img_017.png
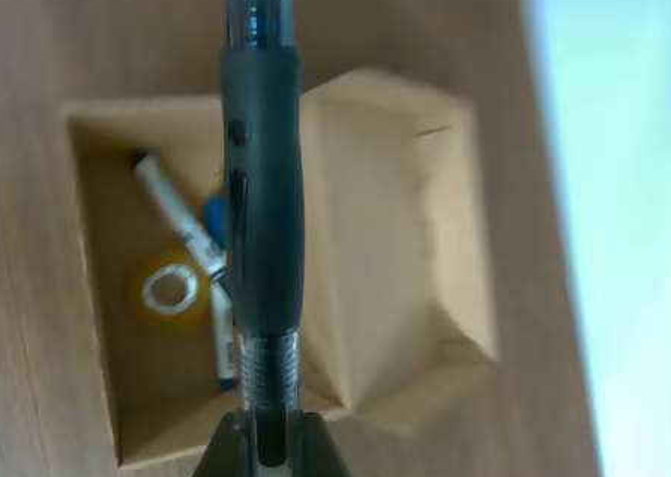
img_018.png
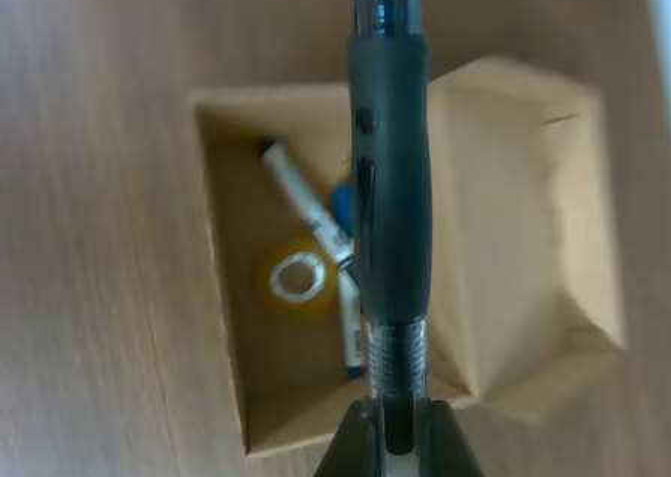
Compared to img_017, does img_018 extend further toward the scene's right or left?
left
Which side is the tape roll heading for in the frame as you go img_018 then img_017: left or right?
left
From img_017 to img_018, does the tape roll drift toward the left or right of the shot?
right
